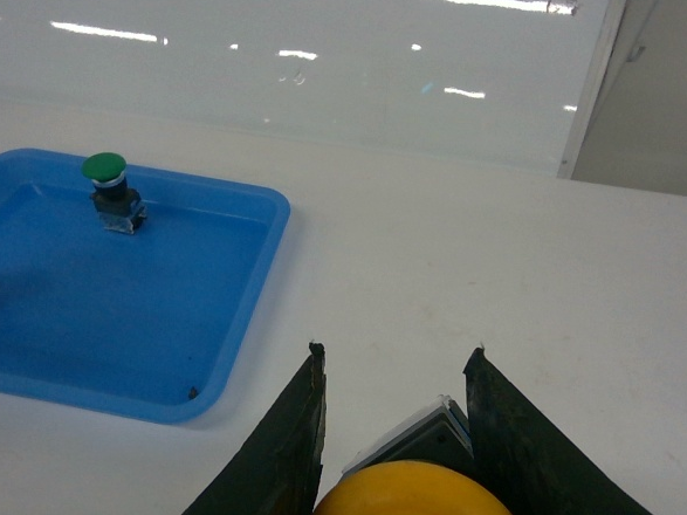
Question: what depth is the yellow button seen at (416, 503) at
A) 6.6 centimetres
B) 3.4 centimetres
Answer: A

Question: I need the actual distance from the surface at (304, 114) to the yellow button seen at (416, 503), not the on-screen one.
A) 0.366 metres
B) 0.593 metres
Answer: B

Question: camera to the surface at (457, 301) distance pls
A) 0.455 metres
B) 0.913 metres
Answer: A

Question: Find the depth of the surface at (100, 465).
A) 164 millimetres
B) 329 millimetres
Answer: B

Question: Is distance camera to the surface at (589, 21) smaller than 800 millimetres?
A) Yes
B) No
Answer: A

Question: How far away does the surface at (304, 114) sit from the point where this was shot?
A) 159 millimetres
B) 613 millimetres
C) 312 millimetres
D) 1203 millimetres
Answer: B

